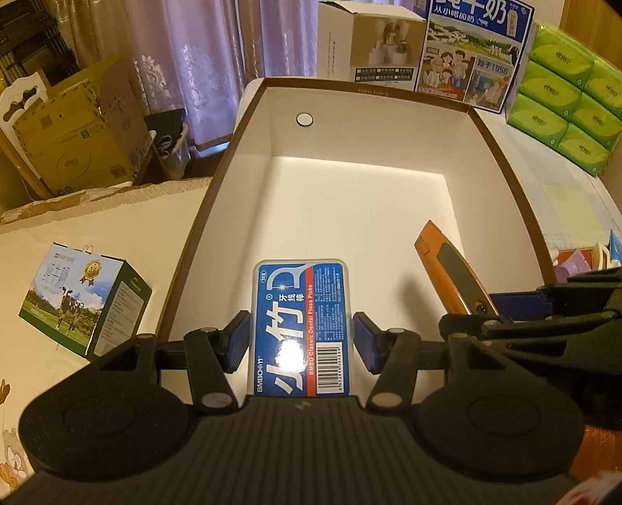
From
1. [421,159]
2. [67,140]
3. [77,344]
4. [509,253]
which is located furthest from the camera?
[67,140]

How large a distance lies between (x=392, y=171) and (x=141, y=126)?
99.2 cm

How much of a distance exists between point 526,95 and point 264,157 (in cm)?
53.5

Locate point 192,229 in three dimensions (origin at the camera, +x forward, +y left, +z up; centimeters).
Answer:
(17.1, 6.8, 1.0)

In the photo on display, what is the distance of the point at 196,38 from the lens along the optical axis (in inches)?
41.65

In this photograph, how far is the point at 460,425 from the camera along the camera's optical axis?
4.6cm

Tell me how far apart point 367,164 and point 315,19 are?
1162 millimetres

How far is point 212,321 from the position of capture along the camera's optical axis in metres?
0.204

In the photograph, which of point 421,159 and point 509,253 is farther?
point 421,159

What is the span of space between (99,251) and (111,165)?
0.328 meters

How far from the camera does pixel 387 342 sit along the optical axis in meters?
0.107

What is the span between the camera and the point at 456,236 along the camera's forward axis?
1.000 feet

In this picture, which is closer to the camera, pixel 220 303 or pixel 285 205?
pixel 220 303

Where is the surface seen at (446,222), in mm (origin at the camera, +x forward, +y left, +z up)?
(317, -172, 30)

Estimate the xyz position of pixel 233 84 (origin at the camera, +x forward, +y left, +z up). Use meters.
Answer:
(1.305, 0.357, 0.843)

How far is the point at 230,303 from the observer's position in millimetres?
251

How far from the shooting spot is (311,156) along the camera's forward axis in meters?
0.372

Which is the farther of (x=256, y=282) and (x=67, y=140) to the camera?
(x=67, y=140)

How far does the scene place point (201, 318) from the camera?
183 millimetres

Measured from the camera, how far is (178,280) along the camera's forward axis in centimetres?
15.3

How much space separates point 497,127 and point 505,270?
0.424 meters

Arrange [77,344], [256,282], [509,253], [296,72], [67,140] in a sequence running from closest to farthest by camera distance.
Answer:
1. [256,282]
2. [509,253]
3. [77,344]
4. [67,140]
5. [296,72]

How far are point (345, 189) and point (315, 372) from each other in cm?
25.6
